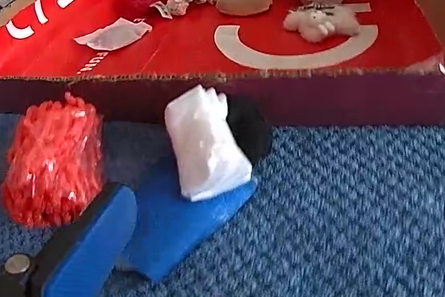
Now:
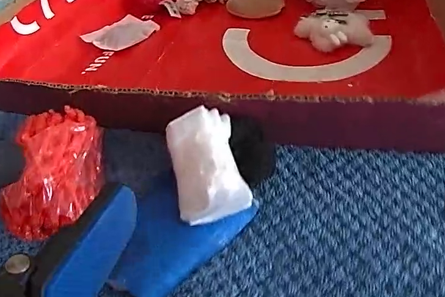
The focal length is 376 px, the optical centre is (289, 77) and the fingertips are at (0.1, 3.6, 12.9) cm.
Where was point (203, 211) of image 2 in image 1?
[204, 184]
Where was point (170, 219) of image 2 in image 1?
[172, 197]
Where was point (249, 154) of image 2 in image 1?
[245, 134]
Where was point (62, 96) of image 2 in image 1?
[60, 89]
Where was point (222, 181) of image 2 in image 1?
[221, 153]
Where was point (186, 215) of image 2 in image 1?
[187, 191]
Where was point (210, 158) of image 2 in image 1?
[209, 134]
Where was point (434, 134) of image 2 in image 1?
[424, 105]
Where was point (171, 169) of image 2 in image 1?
[171, 151]
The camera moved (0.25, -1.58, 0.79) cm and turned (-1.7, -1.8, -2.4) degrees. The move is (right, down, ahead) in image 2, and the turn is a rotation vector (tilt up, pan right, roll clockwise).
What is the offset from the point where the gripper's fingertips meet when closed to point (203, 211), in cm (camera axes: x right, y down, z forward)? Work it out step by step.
Match in image 1: (204, 184)
Lens distortion: too large to triangulate
Estimated depth ≈ 14.3 cm
Right of the camera ≈ -3.5 cm
Down from the camera ≈ 5.4 cm
From the fingertips = (right, down, depth) − fingertips = (-3.5, 5.4, 14.3) − (0.1, 3.6, 12.9) = (-3.6, 1.8, 1.4) cm
Between the fingers? no
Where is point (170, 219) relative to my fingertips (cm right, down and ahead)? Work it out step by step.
Match in image 1: (172, 197)
Lens distortion: too large to triangulate
Estimated depth ≈ 15.1 cm
Right of the camera ≈ -5.2 cm
Down from the camera ≈ 6.2 cm
From the fingertips = (right, down, depth) − fingertips = (-5.2, 6.2, 15.1) − (0.1, 3.6, 12.9) = (-5.3, 2.6, 2.2) cm
Between the fingers? no
